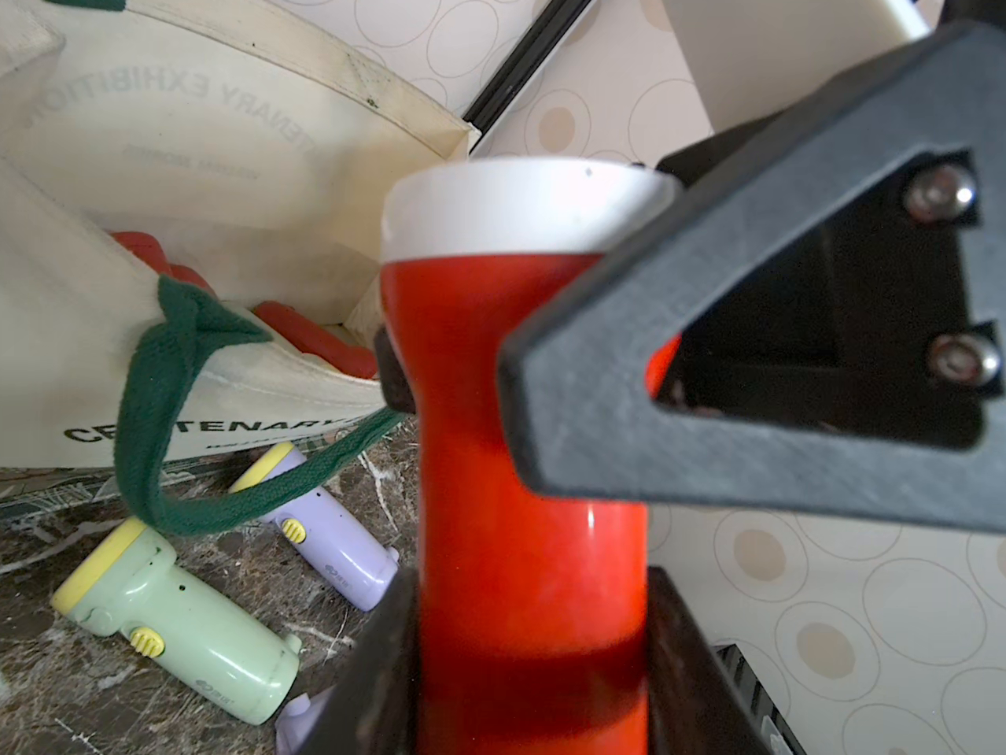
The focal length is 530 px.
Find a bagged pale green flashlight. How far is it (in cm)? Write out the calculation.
Position in the image: (130, 592)
Endpoints: (87, 559), (291, 685)
Apparent span = √((291 − 87)² + (685 − 559)²) = 240 px
Physical span ≈ 11.8 cm
Distance from the camera = focal length × physical span ÷ apparent span = 530 × 11.8 ÷ 240 = 26.1 cm
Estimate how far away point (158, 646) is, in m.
0.260
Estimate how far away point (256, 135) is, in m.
0.358
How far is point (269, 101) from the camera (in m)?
0.351
